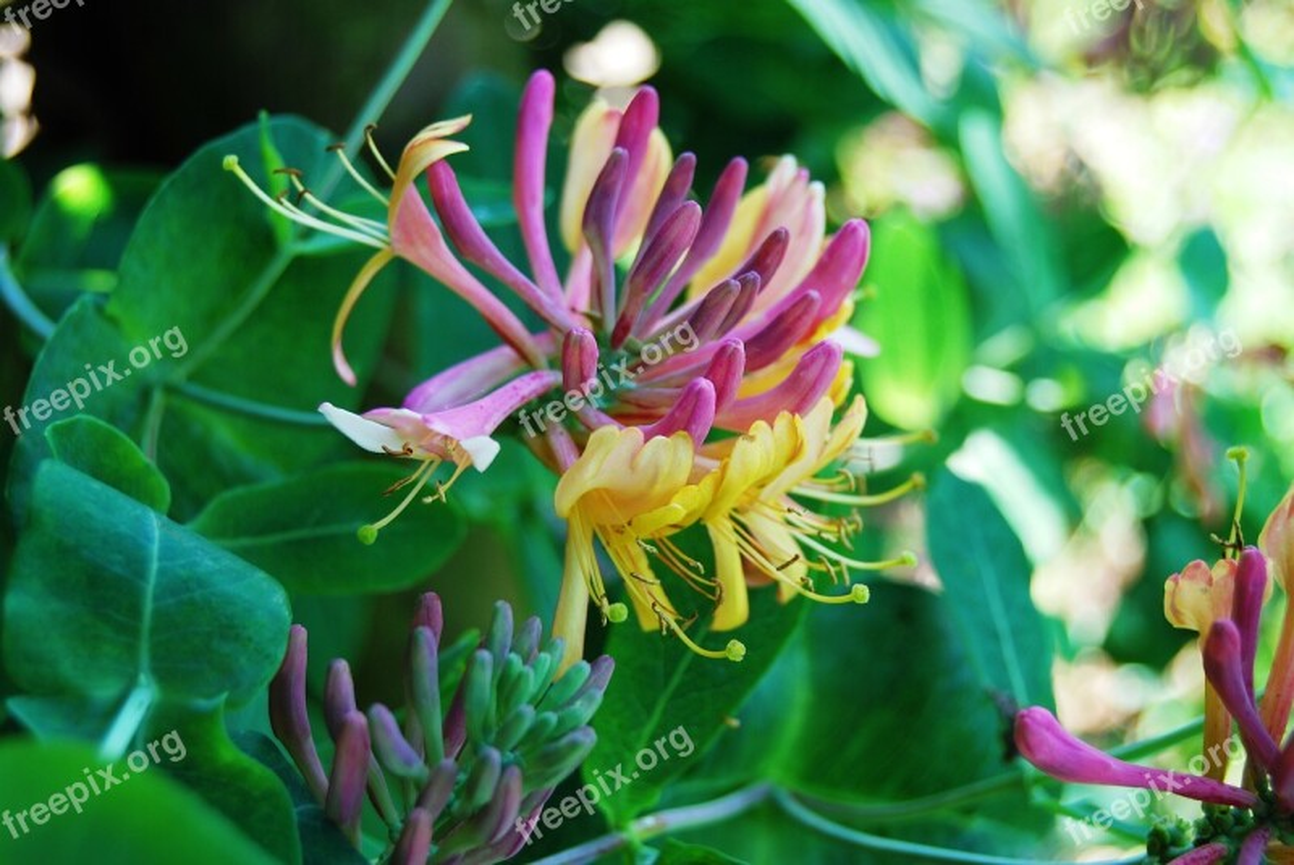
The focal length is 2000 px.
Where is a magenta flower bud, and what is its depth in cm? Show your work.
Position in the image: (1110, 768)
Opposite edges: (1016, 736), (1255, 804)
Size in the image = sqrt((1255 - 1016)^2 + (804 - 736)^2) = 248 px
Real size: about 3.1 cm
Depth = focal length * real size / size in the image = 2000 * 3.1 / 248 = 25.0 cm
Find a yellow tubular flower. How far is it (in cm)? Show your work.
Position in the image: (623, 526)
Opposite edges: (576, 660), (641, 430)
Size in the image = sqrt((641 - 576)^2 + (660 - 430)^2) = 239 px
Real size: about 2.9 cm
Depth = focal length * real size / size in the image = 2000 * 2.9 / 239 = 24.3 cm
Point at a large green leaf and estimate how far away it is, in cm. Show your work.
Position in the image: (329, 531)
Opposite edges: (196, 521), (461, 540)
Size in the image = sqrt((461 - 196)^2 + (540 - 521)^2) = 266 px
Real size: about 3.7 cm
Depth = focal length * real size / size in the image = 2000 * 3.7 / 266 = 27.8 cm
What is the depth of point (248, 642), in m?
0.222
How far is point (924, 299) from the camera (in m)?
0.378
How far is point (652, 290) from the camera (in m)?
0.267
